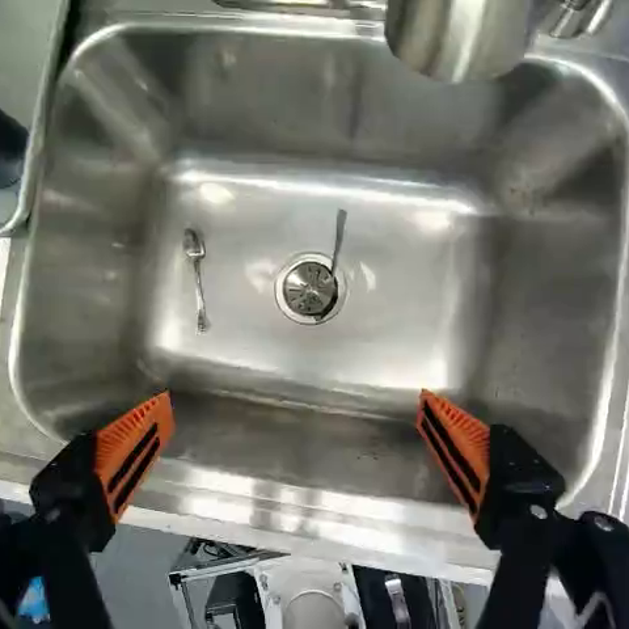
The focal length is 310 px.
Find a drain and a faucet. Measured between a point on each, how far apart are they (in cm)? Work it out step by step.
Drain: at (308, 291), depth ~ 48.2 cm
Faucet: at (454, 39), depth ~ 10.0 cm
Gap across the image ~ 4.8 cm
Depth gap = 48.2 - 10.0 = 38.2 cm
Straight-line distance = sqrt(gap across the image**2 + depth gap**2) = sqrt(4.8**2 + 38.2**2) = 38.5 cm
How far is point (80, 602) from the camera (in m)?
0.081
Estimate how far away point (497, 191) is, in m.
0.411
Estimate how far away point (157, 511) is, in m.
0.266
